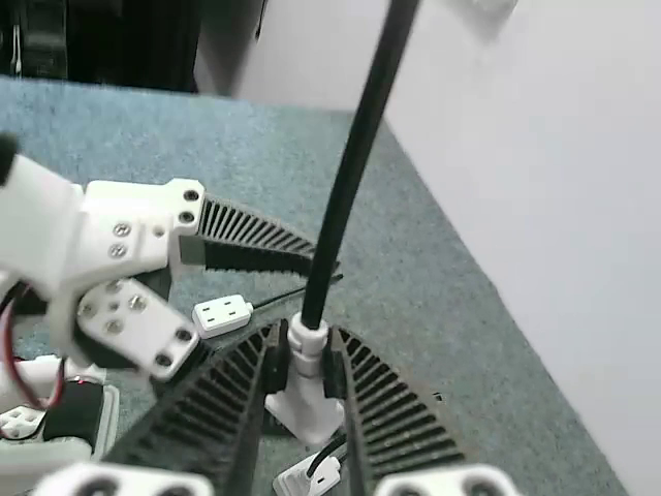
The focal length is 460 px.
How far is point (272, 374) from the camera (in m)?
0.114
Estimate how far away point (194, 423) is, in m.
0.085
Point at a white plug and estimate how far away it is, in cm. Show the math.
Pixel: (221, 315)
Endpoints: (218, 299), (227, 332)
Apparent size = √((227 - 218)² + (332 - 299)²) = 34 px
Actual size ≈ 3.3 cm
Depth = focal length · actual size / apparent size = 460 · 3.3 / 34 = 44.6 cm
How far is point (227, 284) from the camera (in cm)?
49.3
